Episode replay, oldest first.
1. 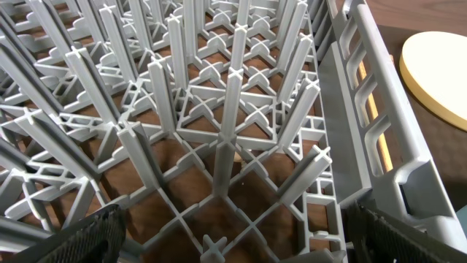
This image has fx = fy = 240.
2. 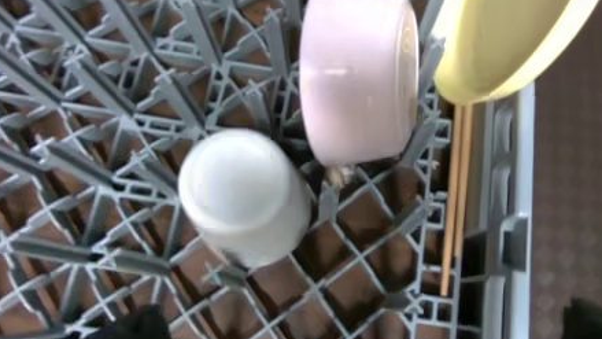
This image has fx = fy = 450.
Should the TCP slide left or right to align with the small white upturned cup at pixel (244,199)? Left.
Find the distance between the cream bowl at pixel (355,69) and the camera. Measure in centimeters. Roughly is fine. 24 cm.
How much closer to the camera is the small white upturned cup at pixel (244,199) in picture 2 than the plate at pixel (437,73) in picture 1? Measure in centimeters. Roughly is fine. 8 cm.
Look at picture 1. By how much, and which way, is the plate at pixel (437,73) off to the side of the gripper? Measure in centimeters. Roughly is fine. Right 26 cm.
